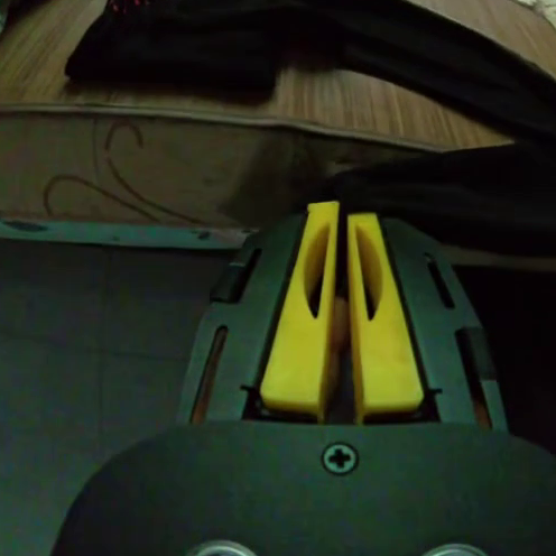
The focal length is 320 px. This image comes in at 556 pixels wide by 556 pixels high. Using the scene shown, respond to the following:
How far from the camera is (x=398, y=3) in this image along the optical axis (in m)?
0.44

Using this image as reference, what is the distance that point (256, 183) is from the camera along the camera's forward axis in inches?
18.13

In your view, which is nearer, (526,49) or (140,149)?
(140,149)

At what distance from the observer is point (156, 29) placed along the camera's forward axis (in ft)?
1.25

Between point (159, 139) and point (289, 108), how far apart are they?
0.19 meters

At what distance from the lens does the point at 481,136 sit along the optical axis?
0.44m

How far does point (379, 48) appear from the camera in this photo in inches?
17.29

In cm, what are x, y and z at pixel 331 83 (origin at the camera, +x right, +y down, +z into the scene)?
(7.4, -29.7, 42.0)

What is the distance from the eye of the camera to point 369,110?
0.42 metres

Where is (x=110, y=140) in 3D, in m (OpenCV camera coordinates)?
(-0.245, -0.178, 0.392)

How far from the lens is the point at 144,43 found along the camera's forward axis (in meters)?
0.37

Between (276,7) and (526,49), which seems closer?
(276,7)

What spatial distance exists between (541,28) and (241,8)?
3.987 feet

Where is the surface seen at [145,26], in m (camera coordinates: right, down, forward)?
(-0.230, -0.370, 0.373)

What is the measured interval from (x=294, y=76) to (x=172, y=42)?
19.8 cm

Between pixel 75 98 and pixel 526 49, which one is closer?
pixel 75 98

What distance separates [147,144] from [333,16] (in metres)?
0.40

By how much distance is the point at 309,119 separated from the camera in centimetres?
39.9

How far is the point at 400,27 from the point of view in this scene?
0.45 m

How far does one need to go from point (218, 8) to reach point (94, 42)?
0.21 metres

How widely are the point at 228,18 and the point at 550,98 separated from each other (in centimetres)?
76.0
